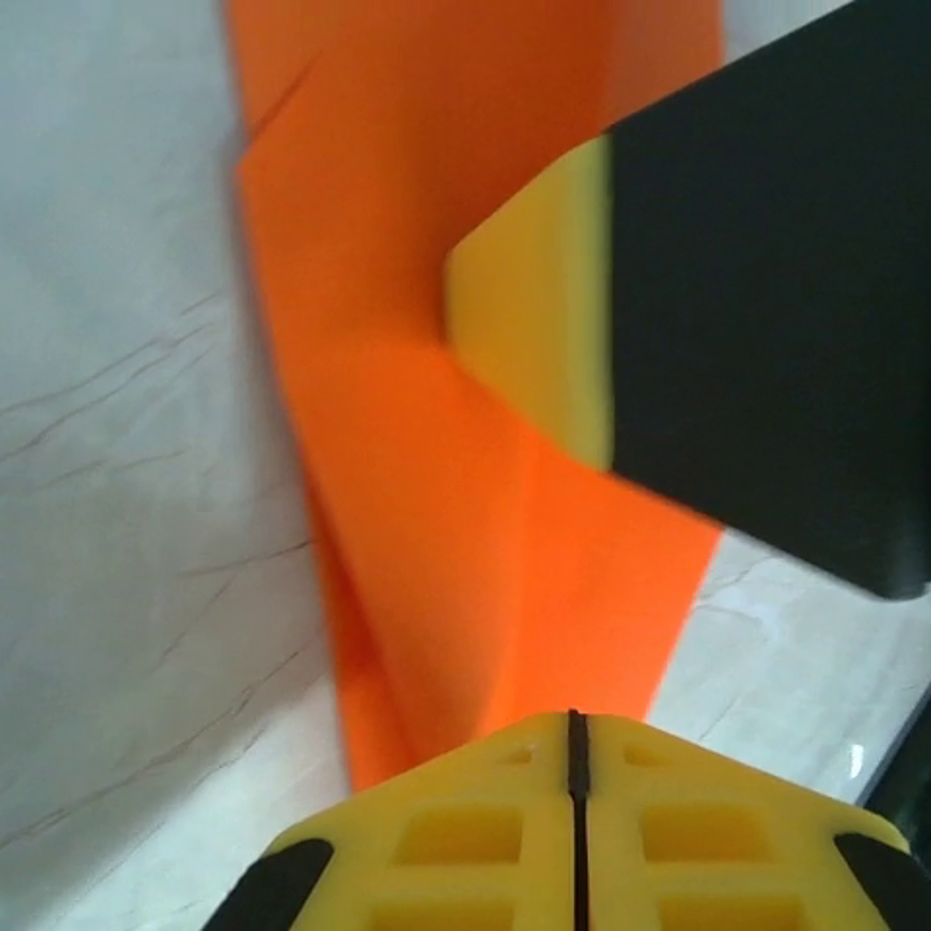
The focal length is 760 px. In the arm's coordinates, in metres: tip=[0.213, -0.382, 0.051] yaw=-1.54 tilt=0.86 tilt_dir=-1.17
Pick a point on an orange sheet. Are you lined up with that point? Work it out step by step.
Orange sheet: at (503, 582)
Spot straight below the gripper: (415, 674)
Error right in the image ≈ 0.017 m
Error up in the image ≈ 0.009 m
Image right, in the arm's axes = (cos(yaw), sin(yaw)) = (cos(-1.54), sin(-1.54)) = (0.031, -1.000)
Image up, in the arm's axes = (-sin(yaw), cos(yaw)) = (1.000, 0.031)
Move = error right × image right + error up × image up = 0.017 × (0.031, -1.000) + 0.009 × (1.000, 0.031) = (0.010, -0.017) m
Goal = tip + move = (0.213, -0.382) + (0.010, -0.017) = (0.223, -0.399) m
Distance to move = √(0.010² + (-0.017)²) = 0.01972 m
Lined up (within 0.02 m)? 0.01972 < 0.02, so yes
